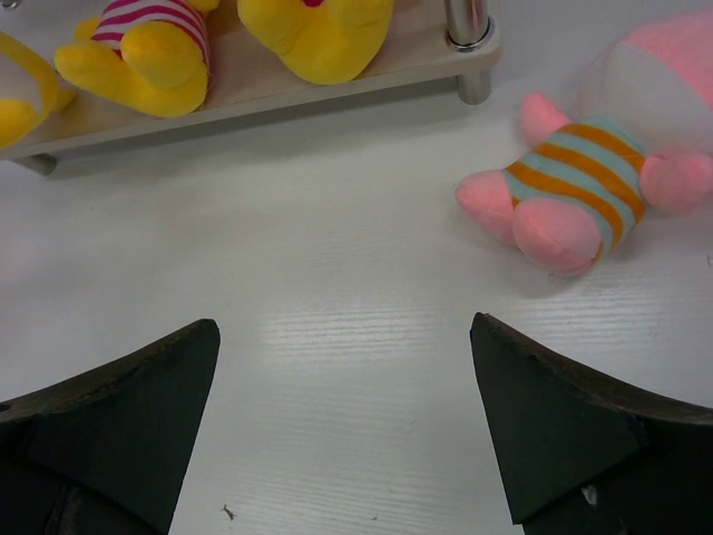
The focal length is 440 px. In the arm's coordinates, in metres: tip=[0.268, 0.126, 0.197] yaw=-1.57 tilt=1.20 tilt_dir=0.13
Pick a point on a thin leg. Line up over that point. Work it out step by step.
Thin leg: at (474, 86)
Spot straight below the gripper: (434, 367)
Offset right in the image ≈ 0.048 m
Offset up in the image ≈ 0.196 m
Image right, in the arm's axes = (cos(yaw), sin(yaw)) = (cos(-1.57), sin(-1.57)) = (0.001, -1.000)
Image up, in the arm's axes = (-sin(yaw), cos(yaw)) = (1.000, 0.001)
Move = offset right × image right + offset up × image up = 0.048 × (0.001, -1.000) + 0.196 × (1.000, 0.001) = (0.196, -0.048) m
Goal = tip + move = (0.268, 0.126) + (0.196, -0.048) = (0.464, 0.078) m
Distance to move = √(0.196² + (-0.048)²) = 0.202 m
Lined up already (within 0.02 m)? 0.202 ≥ 0.02, so no
